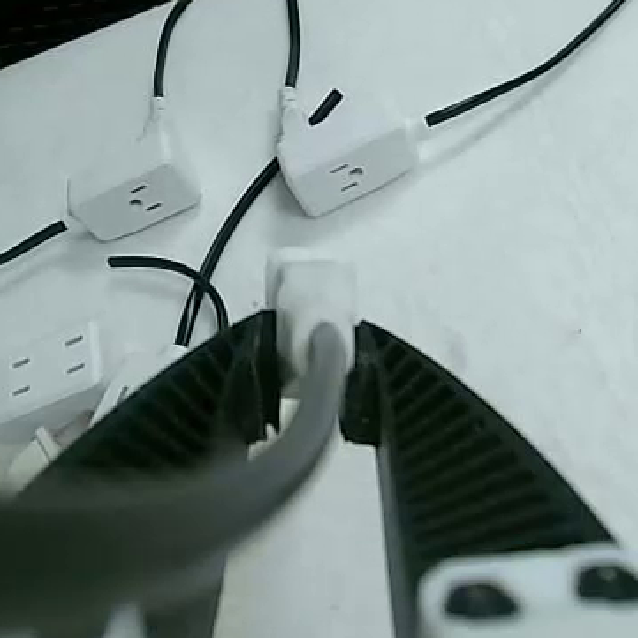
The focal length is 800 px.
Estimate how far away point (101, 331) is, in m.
0.29
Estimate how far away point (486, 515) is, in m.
0.09
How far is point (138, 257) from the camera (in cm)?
32.8
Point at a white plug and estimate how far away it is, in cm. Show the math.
Position in the image: (50, 380)
Edge pixels: (26, 346), (57, 430)
Size in pixels = √((57 - 26)² + (430 - 346)²) = 90 px
True size ≈ 3.3 cm
Depth = focal length · true size / size in pixels = 800 · 3.3 / 90 = 29.3 cm
